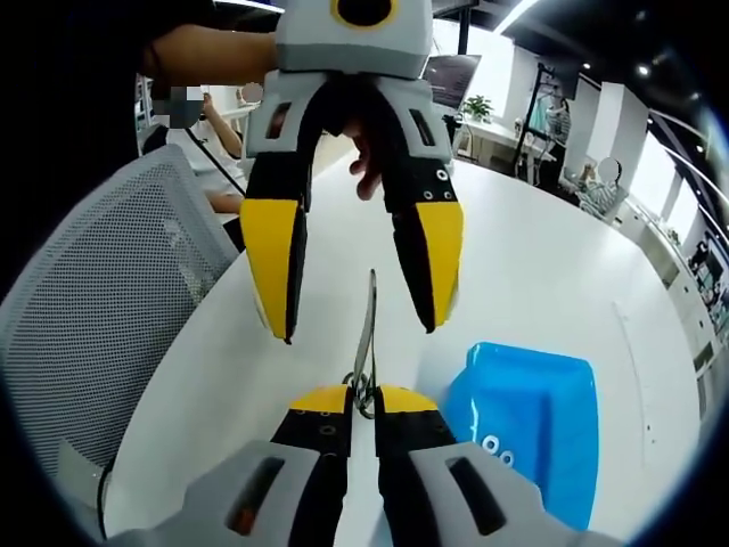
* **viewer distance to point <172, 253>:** 192 millimetres
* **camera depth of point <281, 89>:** 84 millimetres
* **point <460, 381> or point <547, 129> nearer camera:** Point <460, 381>
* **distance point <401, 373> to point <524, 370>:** 97 millimetres
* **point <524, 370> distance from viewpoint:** 142 millimetres
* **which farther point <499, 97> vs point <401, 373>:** Point <499, 97>
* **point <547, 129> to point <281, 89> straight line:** 1896 millimetres
